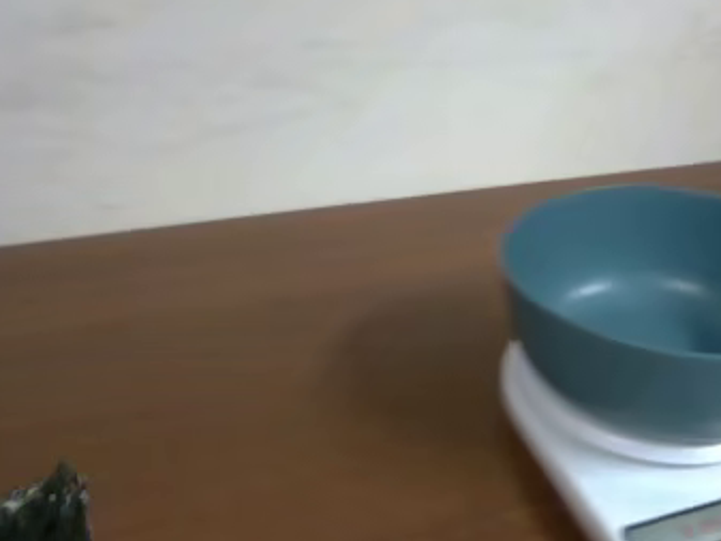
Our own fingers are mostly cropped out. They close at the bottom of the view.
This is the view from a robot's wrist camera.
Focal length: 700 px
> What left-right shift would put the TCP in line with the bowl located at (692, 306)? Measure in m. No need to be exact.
0.16 metres to the right
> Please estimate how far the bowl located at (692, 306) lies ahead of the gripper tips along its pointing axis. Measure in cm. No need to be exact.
approx. 28 centimetres
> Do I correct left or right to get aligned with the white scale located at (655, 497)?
right
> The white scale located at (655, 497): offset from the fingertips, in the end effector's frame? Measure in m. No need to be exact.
0.10 metres to the right, 0.15 metres down, 0.16 metres forward
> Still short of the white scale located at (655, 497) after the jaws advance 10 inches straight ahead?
no
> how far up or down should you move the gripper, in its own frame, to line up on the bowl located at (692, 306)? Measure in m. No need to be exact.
0.12 metres down
